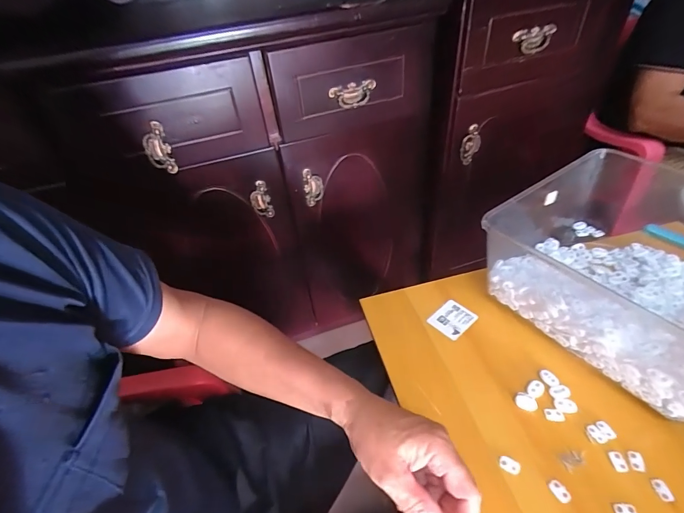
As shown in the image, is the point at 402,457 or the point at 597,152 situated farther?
the point at 597,152

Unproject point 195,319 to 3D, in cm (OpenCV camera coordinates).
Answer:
(-16.0, 6.9, 39.3)

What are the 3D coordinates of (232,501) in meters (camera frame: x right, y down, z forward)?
(-0.123, 0.274, 0.403)

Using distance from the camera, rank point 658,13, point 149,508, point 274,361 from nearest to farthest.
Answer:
point 149,508 < point 274,361 < point 658,13

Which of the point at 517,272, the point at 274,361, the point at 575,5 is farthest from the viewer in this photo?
the point at 575,5

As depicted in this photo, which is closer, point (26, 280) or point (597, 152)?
point (26, 280)

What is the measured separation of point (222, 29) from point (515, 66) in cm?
54.4

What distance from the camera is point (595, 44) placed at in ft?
2.386

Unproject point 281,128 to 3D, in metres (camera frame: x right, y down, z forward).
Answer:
(-0.112, -0.237, 0.665)

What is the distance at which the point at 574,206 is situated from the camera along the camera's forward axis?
0.642 metres

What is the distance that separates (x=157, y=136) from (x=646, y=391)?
2.438 feet

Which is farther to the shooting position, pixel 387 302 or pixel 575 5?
pixel 575 5

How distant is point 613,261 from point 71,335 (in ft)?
2.286

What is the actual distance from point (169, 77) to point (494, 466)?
66.9 centimetres

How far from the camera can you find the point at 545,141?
0.860m

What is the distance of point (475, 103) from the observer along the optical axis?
72.2 centimetres

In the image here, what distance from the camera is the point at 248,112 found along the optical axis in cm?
62.6

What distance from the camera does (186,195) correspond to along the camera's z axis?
0.666 meters

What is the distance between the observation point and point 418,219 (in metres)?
0.941

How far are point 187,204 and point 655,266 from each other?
2.549 ft

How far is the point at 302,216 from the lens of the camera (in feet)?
2.616

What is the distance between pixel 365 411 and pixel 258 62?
540 millimetres

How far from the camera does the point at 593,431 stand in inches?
15.59
